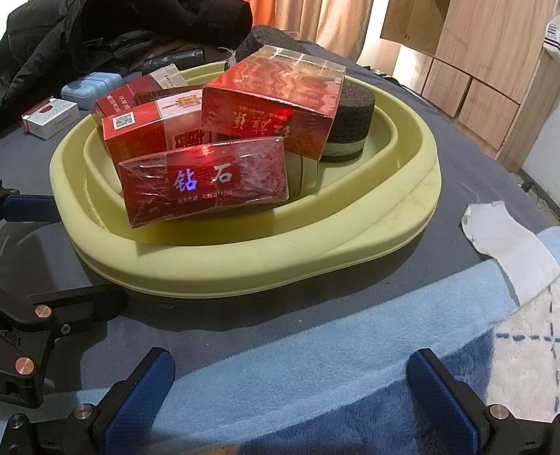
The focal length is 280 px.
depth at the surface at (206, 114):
12 cm
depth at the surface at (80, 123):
19 cm
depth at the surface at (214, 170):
10 cm
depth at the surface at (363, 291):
13 cm
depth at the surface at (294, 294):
13 cm
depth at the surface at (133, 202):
9 cm
